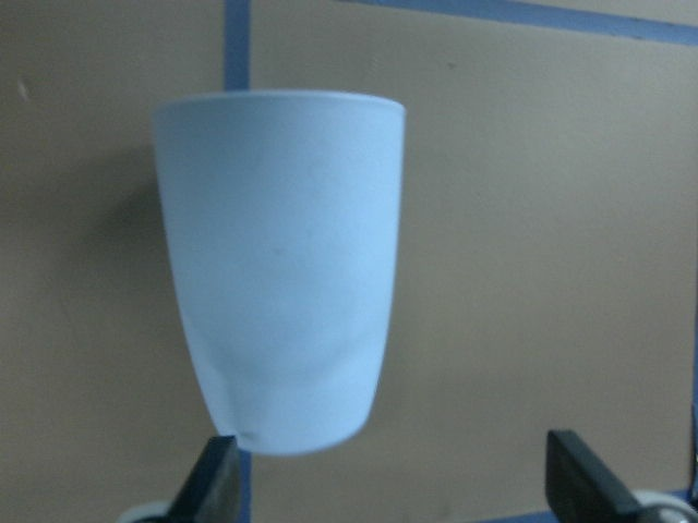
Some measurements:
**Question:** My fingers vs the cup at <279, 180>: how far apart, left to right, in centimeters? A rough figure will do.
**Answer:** left 3 cm

